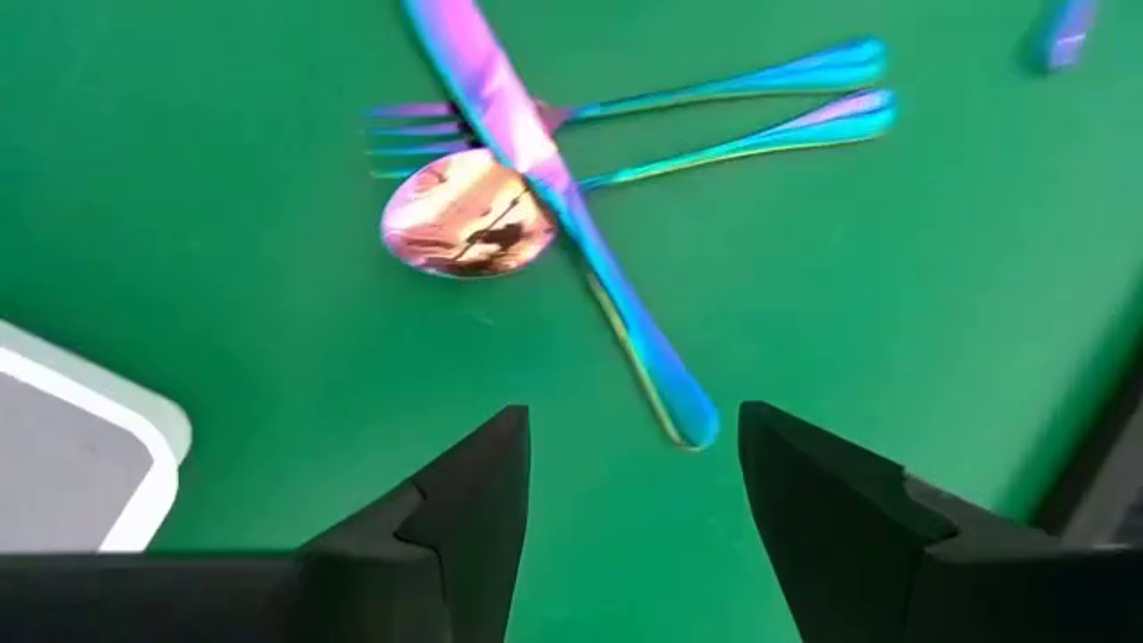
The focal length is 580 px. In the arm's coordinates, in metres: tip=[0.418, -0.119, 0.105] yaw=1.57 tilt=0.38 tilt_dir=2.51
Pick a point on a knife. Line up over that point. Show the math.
Knife: at (454, 33)
Where the gripper would land: (536, 362)
Gap right in the image ~ -0.029 m
Gap up in the image ~ 0.107 m
Image right, in the arm's axes = (cos(yaw), sin(yaw)) = (cos(1.57), sin(1.57)) = (0.001, 1.000)
Image up, in the arm's axes = (-sin(yaw), cos(yaw)) = (-1.000, 0.001)
Move = gap right * image right + gap up * image up = -0.029 * (0.001, 1.000) + 0.107 * (-1.000, 0.001) = (-0.107, -0.029) m
Target = tip + move = (0.418, -0.119) + (-0.107, -0.029) = (0.311, -0.148) m
Length of the move = sqrt((-0.107)**2 + (-0.029)**2) = 0.111 m
Lined up before the move (within 0.02 m)? 0.111 >= 0.02, so no
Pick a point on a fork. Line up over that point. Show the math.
Fork: at (843, 68)
Where the gripper would land: (536, 362)
Gap right in the image ~ 0.119 m
Gap up in the image ~ 0.112 m
Image right, in the arm's axes = (cos(yaw), sin(yaw)) = (cos(1.57), sin(1.57)) = (0.001, 1.000)
Image up, in the arm's axes = (-sin(yaw), cos(yaw)) = (-1.000, 0.001)
Move = gap right * image right + gap up * image up = 0.119 * (0.001, 1.000) + 0.112 * (-1.000, 0.001) = (-0.112, 0.119) m
Target = tip + move = (0.418, -0.119) + (-0.112, 0.119) = (0.306, 0.000) m
Length of the move = sqrt((-0.112)**2 + 0.119**2) = 0.163 m
Lined up before the move (within 0.02 m)? 0.163 >= 0.02, so no
